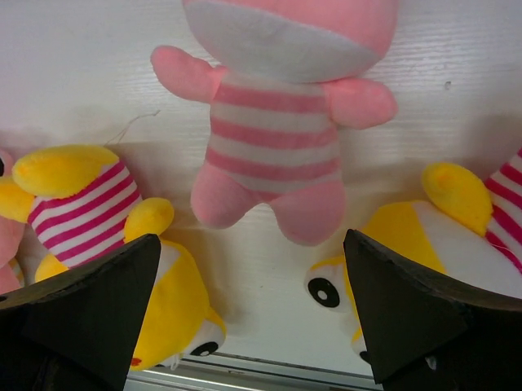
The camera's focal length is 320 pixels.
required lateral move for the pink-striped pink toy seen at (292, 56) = right
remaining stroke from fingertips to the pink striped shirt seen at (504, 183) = 30mm
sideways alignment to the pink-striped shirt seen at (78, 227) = 118mm left
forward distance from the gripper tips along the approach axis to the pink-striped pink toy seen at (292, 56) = 65mm
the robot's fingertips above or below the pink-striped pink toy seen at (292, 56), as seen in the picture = below
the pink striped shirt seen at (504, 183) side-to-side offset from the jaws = 131mm right
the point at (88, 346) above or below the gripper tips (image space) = below
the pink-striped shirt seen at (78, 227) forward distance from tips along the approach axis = 42mm
